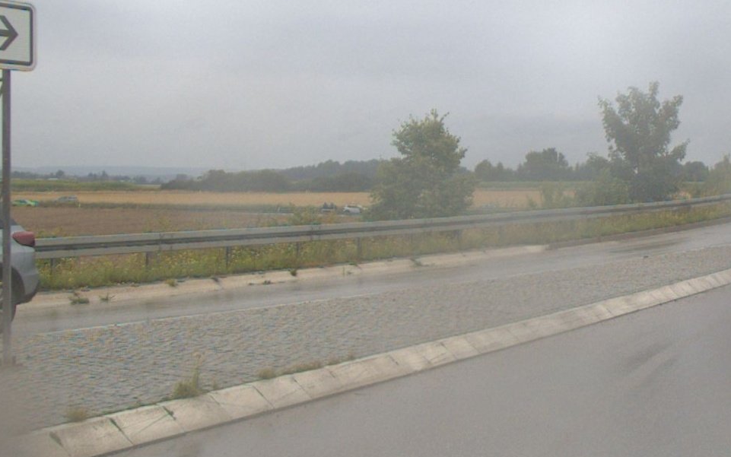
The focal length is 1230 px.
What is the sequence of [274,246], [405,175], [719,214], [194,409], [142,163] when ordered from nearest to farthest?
[194,409] → [142,163] → [274,246] → [405,175] → [719,214]

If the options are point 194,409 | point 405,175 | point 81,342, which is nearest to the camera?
point 194,409

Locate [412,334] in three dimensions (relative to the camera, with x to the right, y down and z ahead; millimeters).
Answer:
(470, 1000, 12229)

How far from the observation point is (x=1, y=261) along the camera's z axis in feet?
46.9

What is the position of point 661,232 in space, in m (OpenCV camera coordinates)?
(9.12, 0.13, 37.28)

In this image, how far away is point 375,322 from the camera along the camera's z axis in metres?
13.4

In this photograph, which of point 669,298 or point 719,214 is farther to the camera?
point 719,214

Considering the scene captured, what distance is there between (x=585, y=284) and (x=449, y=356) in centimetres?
673

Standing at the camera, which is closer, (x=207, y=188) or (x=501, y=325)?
(x=207, y=188)

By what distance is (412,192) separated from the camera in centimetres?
3937

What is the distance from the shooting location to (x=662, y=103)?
161 ft

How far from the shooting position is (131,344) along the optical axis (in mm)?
11402

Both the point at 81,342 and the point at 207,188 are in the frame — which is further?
the point at 81,342

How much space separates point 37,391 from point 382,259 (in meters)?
17.8

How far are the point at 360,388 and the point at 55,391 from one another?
239cm

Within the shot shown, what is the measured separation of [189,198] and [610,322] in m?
6.89

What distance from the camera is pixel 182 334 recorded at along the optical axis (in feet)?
40.0

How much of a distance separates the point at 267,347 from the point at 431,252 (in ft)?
56.0

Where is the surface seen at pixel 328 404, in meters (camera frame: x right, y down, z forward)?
(-0.28, 1.30, 9.71)

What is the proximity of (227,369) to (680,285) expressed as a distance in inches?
412

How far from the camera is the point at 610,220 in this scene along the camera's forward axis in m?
36.0

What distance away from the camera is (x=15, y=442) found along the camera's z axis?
7300 millimetres

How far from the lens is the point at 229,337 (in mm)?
12118
